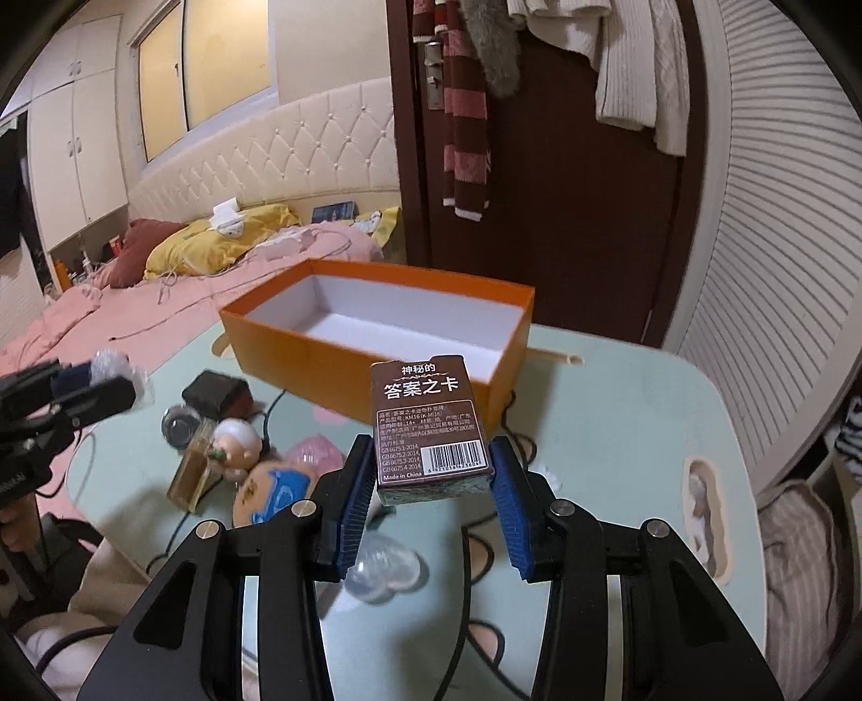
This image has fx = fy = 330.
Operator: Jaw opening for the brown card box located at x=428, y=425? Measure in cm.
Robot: 3.6 centimeters
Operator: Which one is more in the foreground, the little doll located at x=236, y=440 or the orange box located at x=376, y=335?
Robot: the little doll
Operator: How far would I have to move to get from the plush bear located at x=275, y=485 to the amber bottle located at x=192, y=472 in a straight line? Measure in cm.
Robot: 8.0 centimeters
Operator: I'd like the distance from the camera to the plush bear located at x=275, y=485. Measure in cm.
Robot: 15.2 centimeters
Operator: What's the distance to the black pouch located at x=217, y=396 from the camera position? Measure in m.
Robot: 0.213 meters
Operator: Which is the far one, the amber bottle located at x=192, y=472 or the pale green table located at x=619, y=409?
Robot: the pale green table
